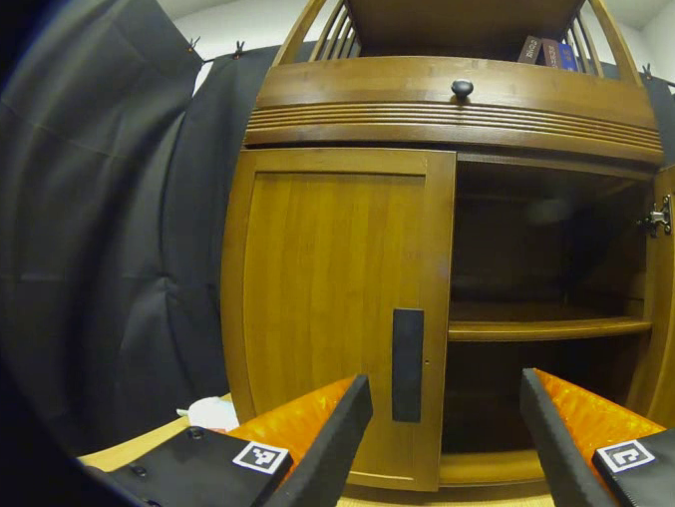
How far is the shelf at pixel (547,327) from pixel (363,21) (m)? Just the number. 0.925
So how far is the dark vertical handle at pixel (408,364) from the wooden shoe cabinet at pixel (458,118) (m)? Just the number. 0.323
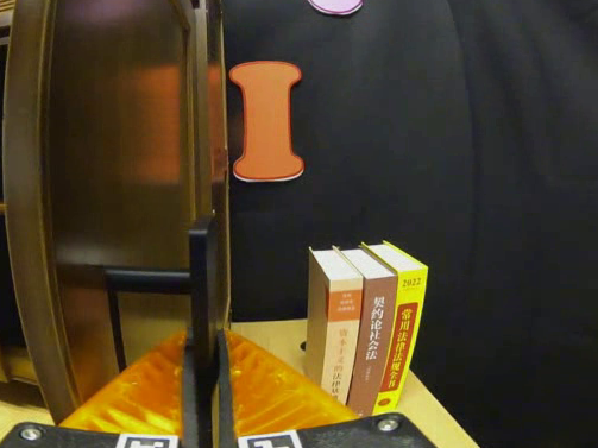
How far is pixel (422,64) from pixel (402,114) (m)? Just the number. 0.166
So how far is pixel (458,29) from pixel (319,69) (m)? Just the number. 0.452
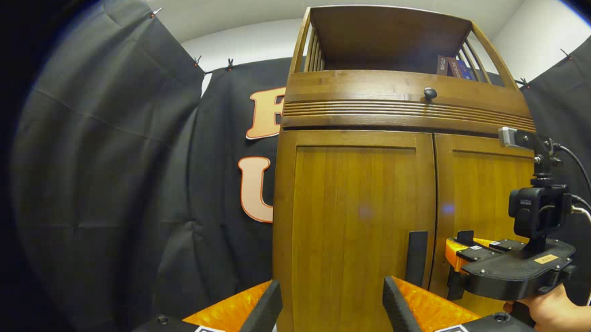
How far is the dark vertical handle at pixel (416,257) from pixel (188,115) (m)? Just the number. 1.195
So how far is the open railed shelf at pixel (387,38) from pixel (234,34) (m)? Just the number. 1.284
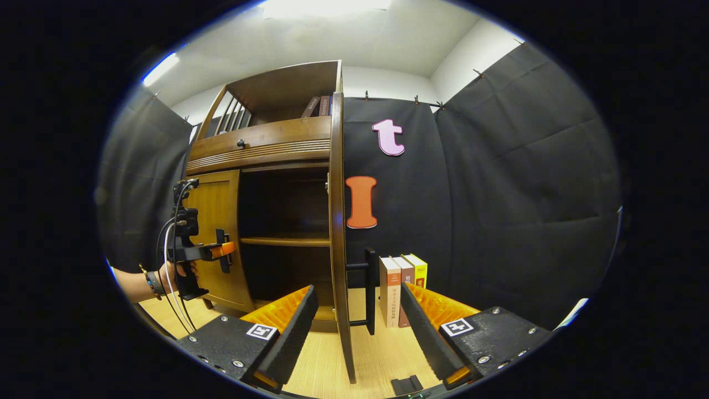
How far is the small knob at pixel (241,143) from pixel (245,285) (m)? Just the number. 0.501
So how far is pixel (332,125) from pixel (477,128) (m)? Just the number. 1.013
